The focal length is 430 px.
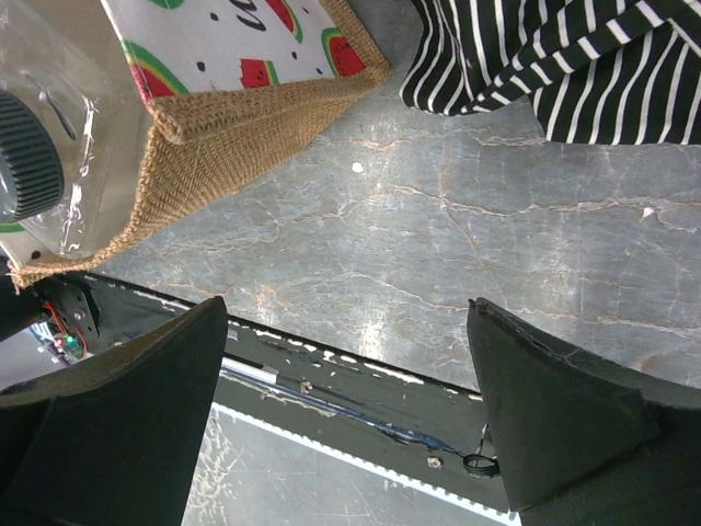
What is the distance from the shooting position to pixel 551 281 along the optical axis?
25.0 centimetres

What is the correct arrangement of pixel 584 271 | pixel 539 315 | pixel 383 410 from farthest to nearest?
pixel 383 410
pixel 539 315
pixel 584 271

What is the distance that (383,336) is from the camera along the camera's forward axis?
32.0cm

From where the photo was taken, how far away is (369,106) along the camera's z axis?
24.5cm

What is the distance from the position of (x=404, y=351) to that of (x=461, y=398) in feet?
0.179

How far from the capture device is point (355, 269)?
11.87 inches

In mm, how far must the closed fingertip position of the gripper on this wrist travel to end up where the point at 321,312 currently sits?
187

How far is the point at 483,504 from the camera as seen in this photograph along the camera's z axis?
35.3 cm

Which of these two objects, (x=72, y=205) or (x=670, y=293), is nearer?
(x=72, y=205)

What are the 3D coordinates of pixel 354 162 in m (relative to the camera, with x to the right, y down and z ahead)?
(0.002, -0.063, 0.265)

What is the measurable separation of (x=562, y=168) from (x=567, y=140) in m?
0.019

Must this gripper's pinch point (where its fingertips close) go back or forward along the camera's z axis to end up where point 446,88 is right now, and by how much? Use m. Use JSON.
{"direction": "forward", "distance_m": 0.053}

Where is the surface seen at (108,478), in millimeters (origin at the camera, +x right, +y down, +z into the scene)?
(-44, 39, 77)

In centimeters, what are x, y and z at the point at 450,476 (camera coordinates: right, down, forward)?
(8.3, 17.6, 35.3)

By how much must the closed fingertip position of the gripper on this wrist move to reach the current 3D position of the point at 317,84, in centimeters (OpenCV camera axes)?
(-1.2, -9.3, 3.2)

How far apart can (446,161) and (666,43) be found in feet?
0.350

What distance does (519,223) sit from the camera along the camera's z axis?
0.242 metres

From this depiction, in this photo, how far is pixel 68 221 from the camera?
0.444 feet

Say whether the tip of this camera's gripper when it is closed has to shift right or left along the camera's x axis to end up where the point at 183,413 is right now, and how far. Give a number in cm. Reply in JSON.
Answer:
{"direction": "left", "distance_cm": 4.2}

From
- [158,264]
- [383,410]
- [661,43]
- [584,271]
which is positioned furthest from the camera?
[158,264]

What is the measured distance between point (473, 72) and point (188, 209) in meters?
0.135

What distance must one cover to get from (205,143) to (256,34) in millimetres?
55

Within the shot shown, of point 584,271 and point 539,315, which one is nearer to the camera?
point 584,271

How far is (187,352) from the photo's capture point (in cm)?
11.3

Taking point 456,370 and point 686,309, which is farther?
point 456,370

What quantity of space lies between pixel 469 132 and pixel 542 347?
0.527 ft

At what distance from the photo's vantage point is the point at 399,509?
404mm
